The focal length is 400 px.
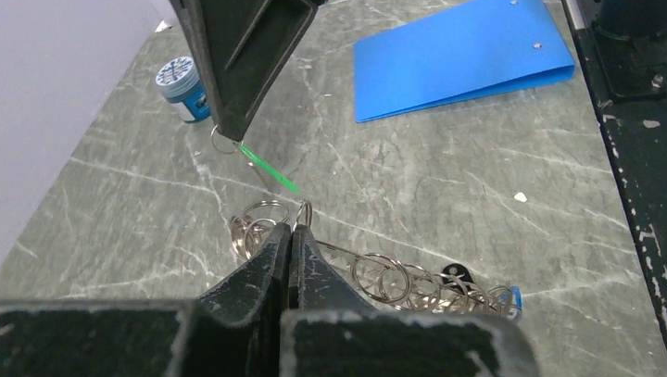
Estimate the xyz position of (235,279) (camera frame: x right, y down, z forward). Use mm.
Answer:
(-23, 21, 92)

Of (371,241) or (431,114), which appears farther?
(431,114)

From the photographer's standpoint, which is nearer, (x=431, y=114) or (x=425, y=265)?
(x=425, y=265)

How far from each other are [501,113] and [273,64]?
0.293 metres

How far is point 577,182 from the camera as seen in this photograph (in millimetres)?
352

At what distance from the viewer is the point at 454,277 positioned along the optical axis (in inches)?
12.96

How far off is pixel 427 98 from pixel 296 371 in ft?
1.462

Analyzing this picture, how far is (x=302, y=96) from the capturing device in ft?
1.732

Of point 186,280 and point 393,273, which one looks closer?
point 393,273

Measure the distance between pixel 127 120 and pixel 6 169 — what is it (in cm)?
17.8

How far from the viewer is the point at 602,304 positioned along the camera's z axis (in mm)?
295

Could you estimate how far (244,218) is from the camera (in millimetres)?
435

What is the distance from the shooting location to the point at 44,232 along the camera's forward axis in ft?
1.718

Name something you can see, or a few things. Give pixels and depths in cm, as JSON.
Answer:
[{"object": "small blue jar", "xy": [181, 76], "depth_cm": 51.5}, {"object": "green key", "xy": [267, 168], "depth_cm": 45.7}]

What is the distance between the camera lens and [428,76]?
0.468 metres

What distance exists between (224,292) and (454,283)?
0.279 meters

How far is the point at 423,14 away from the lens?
1.819 feet

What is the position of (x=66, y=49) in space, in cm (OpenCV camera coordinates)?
(-43.2, -22.5, 61.4)
